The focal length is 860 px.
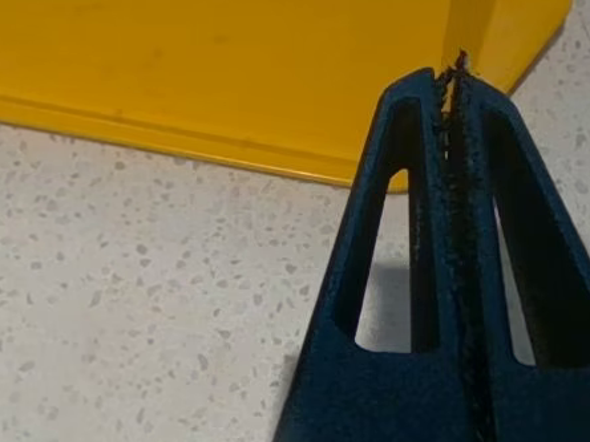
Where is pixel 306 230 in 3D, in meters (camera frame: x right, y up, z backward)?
(0.004, -0.002, -0.281)

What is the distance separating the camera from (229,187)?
285 millimetres

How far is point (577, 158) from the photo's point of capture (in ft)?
0.92

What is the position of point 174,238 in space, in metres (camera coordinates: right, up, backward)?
(-0.038, -0.005, -0.281)

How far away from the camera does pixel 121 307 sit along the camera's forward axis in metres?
0.28

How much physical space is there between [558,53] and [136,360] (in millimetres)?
175

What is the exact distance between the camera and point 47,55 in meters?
0.30

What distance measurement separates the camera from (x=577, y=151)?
0.28 m

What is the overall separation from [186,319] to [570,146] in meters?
0.14

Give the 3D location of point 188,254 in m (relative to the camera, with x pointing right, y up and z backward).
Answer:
(-0.034, -0.010, -0.280)

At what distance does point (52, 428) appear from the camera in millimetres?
268

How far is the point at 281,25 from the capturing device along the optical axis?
0.971 ft

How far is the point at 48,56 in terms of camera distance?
29.6cm

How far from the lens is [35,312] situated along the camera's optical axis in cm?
27.7
